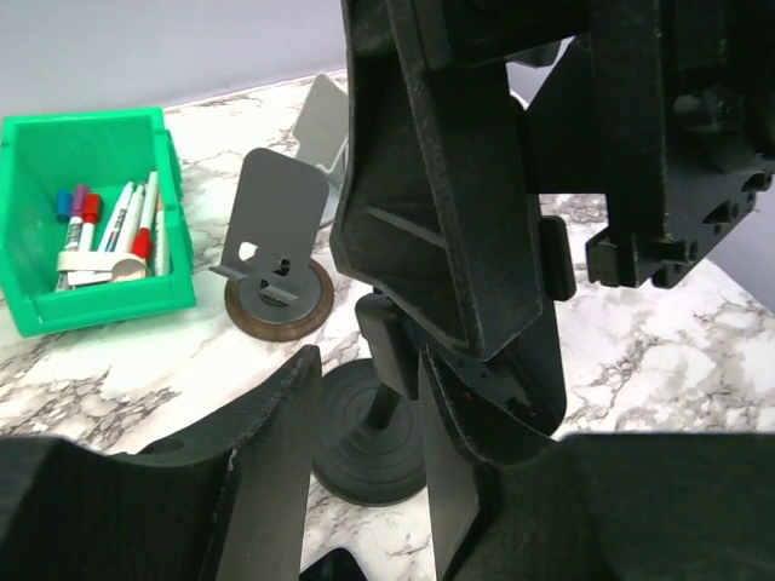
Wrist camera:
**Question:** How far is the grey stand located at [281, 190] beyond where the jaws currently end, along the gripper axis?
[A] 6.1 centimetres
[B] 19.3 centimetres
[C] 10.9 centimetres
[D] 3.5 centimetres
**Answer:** [B]

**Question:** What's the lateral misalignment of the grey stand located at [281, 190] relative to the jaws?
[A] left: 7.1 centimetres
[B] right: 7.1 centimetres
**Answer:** [A]

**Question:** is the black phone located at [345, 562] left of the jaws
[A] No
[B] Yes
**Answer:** [B]

